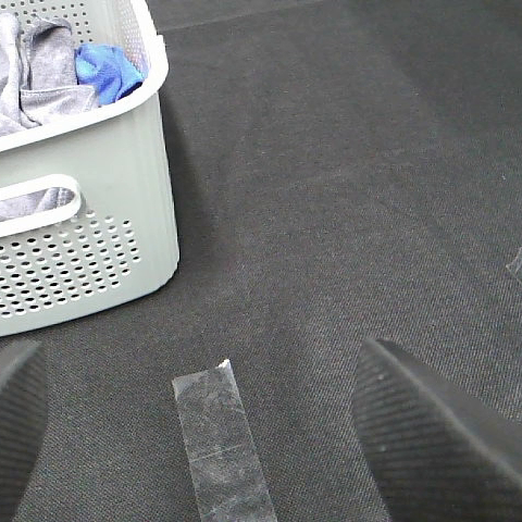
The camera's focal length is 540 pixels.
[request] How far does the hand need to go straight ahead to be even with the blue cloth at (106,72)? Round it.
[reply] around 42 centimeters
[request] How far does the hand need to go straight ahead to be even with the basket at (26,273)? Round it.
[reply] around 23 centimeters
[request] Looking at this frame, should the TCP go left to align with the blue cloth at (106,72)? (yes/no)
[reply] yes
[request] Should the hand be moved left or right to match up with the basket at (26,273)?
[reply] left
